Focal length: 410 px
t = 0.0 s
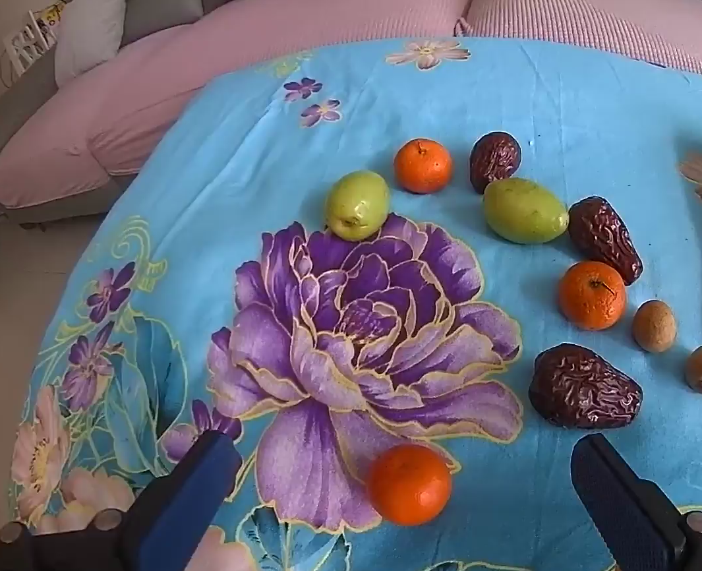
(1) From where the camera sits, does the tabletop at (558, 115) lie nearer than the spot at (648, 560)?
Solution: no
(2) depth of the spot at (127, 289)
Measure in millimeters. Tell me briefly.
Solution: 279 mm, roughly.
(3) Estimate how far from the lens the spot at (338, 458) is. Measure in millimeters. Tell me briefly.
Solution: 180 mm or so.
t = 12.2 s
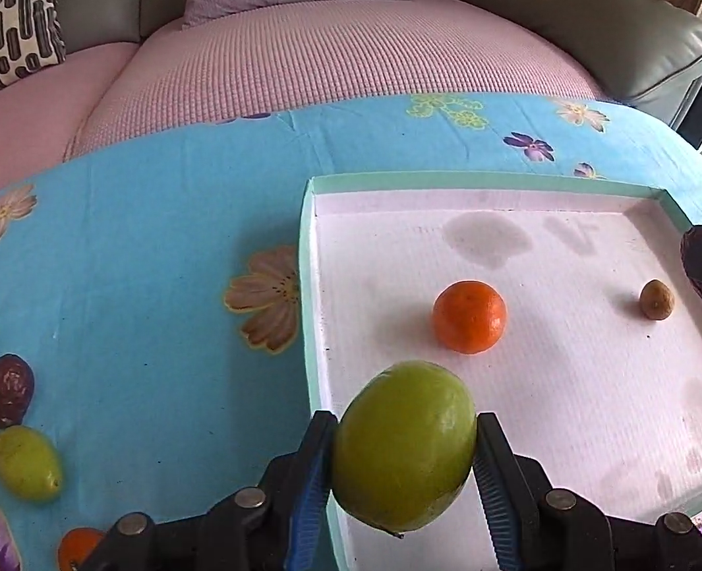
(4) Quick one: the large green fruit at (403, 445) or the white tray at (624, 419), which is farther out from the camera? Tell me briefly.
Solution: The white tray is further away.
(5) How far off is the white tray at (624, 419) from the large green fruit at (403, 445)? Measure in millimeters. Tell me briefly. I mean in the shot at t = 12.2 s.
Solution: Around 162 mm.
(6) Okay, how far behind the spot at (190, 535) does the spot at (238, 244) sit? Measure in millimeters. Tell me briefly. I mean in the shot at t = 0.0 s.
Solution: Roughly 195 mm farther from the camera.
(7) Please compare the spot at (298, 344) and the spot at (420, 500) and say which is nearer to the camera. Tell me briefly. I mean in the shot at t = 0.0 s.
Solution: The closer one is the spot at (420, 500).
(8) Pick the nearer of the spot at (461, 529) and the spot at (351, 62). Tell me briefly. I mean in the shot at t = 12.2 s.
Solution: The closer one is the spot at (461, 529).
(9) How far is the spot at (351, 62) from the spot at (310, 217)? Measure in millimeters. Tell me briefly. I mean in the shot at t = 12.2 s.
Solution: My estimate is 298 mm.
